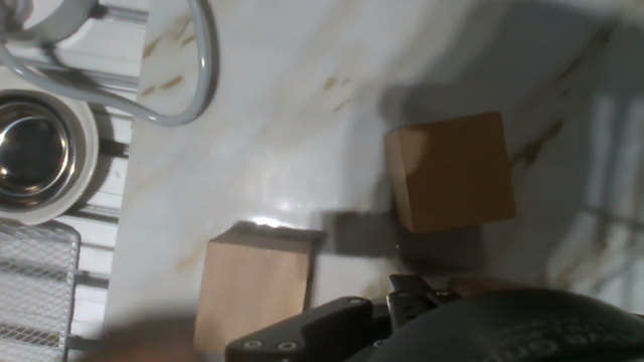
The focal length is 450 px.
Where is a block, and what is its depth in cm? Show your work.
Location: (448, 162)
Opposite edges: (441, 121), (459, 227)
Apparent span = sqrt((459 - 441)**2 + (227 - 121)**2) = 108 px
Actual span ~ 6.0 cm
Distance = focal length * actual span / apparent span = 450 * 6.0 / 108 = 25.0 cm
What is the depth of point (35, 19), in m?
0.278
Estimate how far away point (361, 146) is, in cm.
31.3
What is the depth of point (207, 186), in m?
0.313
